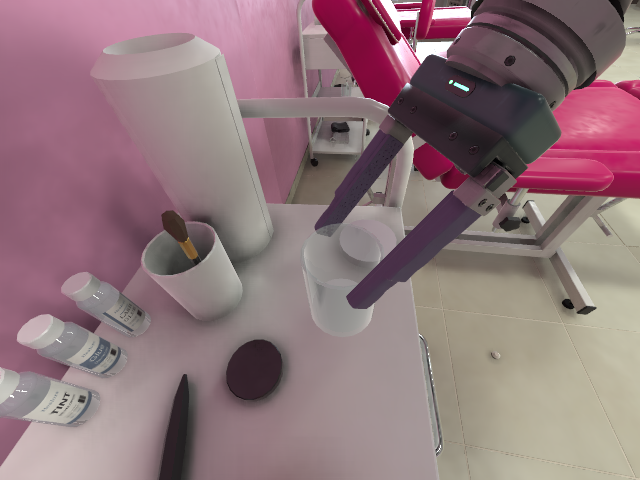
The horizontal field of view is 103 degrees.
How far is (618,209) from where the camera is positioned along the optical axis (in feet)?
4.591

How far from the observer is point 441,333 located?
1.017 metres

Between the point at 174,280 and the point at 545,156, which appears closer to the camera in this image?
the point at 174,280

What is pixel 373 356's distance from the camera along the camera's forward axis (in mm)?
261

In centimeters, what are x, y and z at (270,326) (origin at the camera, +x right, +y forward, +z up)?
(-5.6, 28.9, -9.8)

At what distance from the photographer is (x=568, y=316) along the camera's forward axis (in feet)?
3.382

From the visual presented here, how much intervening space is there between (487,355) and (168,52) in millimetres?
1207

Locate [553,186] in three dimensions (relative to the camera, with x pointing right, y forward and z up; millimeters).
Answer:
(487, 531, 112)

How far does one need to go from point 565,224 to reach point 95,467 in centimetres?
143.9

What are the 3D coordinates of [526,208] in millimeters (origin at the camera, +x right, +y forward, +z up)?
(1101, 1358, 168)

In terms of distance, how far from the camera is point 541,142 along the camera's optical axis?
0.404 feet

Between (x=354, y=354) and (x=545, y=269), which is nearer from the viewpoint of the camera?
(x=354, y=354)

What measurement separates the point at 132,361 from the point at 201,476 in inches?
5.41

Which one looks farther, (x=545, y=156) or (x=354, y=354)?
(x=545, y=156)

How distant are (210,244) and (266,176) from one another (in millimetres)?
731

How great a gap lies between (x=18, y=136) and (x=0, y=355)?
0.238 m

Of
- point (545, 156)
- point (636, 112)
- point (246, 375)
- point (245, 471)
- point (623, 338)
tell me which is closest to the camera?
point (245, 471)

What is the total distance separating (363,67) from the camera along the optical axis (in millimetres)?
570

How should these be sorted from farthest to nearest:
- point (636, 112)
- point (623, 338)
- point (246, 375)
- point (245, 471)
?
point (623, 338)
point (636, 112)
point (246, 375)
point (245, 471)

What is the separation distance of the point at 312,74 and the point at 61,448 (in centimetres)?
220.8

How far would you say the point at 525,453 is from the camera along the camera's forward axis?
0.768 meters

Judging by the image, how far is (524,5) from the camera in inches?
4.18

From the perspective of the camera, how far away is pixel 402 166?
352mm
